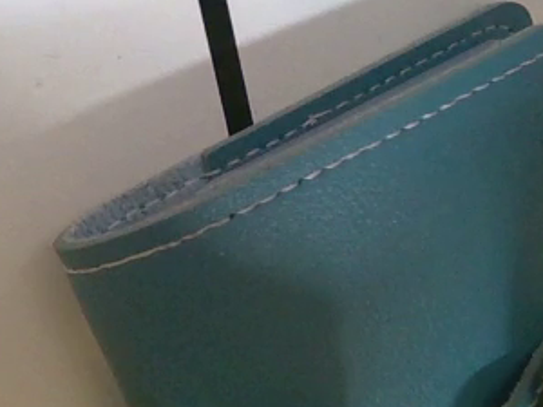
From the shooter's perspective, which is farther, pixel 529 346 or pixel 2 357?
pixel 529 346

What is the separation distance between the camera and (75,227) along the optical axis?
0.084 meters

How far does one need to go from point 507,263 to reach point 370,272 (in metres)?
0.022

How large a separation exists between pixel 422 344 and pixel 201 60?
0.047 m

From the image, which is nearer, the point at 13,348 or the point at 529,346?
the point at 13,348

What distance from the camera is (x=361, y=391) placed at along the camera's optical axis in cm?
9.2

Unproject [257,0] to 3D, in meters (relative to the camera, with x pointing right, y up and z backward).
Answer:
(-0.002, 0.027, -0.095)

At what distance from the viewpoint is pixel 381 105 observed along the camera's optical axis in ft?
0.287

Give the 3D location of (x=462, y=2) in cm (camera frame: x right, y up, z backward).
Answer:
(2.9, 3.1, -11.3)

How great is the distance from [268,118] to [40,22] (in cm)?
3.2

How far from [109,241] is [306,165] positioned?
24 millimetres

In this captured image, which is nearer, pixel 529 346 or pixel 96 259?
pixel 96 259

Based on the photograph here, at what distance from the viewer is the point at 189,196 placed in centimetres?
8.3

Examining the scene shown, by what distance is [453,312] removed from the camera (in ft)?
0.316

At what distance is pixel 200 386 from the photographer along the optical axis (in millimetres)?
81

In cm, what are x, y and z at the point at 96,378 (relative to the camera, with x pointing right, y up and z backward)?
(-2.2, -2.2, -8.9)

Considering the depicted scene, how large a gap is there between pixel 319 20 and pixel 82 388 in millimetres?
58

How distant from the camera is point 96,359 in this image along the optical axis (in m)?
0.089

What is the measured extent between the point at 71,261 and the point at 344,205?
3.2cm

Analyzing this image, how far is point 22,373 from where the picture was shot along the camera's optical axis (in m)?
0.084

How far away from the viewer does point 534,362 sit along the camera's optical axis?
0.103 meters
